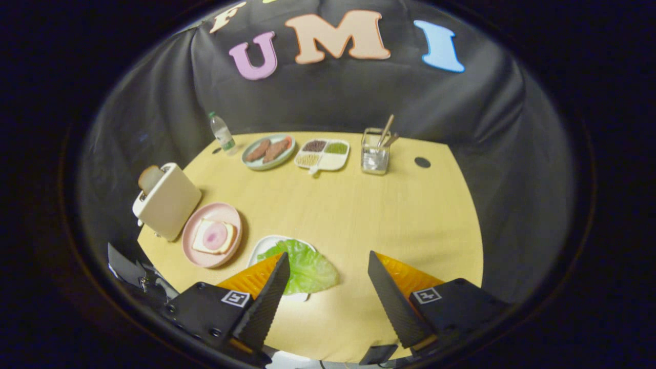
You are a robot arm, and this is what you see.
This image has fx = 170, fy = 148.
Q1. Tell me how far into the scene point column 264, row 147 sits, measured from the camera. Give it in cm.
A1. 59 centimetres

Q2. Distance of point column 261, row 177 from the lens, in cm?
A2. 50 centimetres

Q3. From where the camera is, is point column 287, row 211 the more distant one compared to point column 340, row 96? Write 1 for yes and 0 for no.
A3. 0

